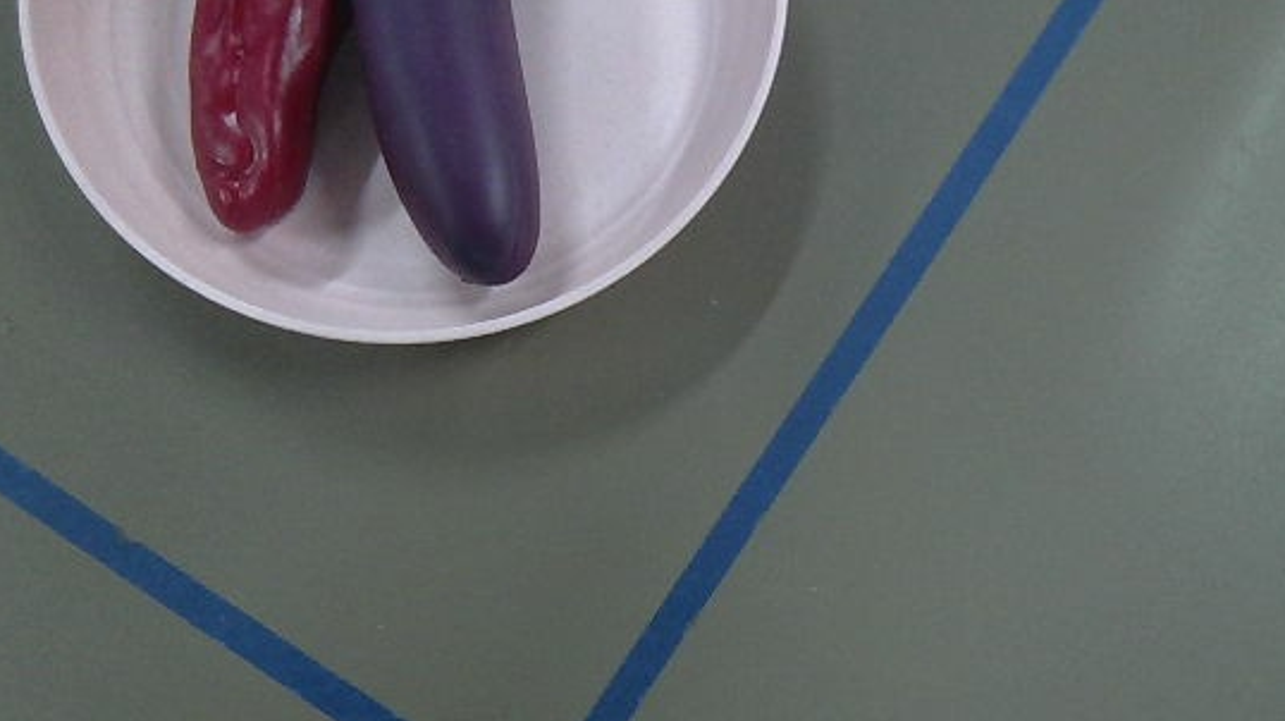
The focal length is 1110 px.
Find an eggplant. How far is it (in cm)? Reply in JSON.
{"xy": [435, 29], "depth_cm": 27.0}
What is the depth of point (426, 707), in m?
0.293
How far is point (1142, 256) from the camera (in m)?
0.313
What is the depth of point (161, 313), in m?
0.302
